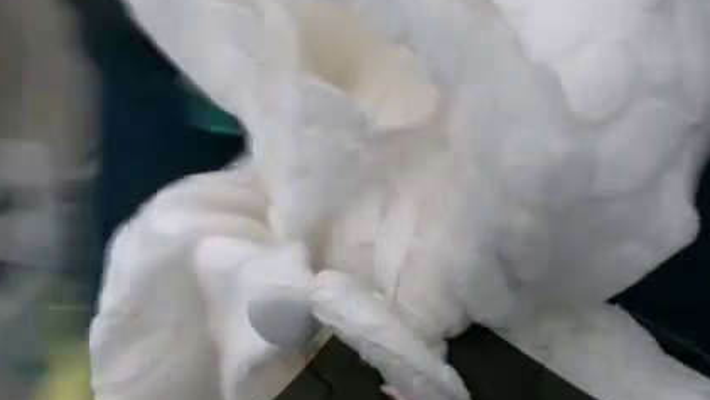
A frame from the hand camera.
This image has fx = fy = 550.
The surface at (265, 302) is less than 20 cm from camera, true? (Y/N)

Y

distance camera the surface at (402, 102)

10.5 cm

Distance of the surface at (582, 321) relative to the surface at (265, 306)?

6.2 cm

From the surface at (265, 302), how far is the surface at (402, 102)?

4.6 cm

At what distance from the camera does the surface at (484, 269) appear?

9.1 cm

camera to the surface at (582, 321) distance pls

10.6 cm

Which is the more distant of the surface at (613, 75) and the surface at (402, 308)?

The surface at (613, 75)

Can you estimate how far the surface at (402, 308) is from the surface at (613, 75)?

6.5 cm

